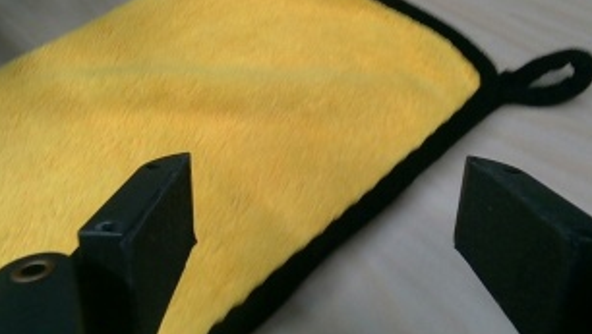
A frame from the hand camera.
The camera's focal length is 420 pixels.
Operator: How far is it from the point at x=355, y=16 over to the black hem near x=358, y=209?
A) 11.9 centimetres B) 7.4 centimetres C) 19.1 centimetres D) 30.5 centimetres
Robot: A) 11.9 centimetres
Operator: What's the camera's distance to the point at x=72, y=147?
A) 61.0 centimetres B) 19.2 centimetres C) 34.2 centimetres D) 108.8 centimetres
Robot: B) 19.2 centimetres
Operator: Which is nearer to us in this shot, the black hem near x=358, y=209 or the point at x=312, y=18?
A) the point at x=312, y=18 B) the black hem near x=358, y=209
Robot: B) the black hem near x=358, y=209
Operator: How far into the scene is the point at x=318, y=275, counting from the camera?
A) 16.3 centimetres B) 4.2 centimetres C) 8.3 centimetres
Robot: A) 16.3 centimetres
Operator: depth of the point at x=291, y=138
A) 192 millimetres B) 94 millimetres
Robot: A) 192 millimetres
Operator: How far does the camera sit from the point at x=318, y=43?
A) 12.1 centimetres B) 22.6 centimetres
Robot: B) 22.6 centimetres
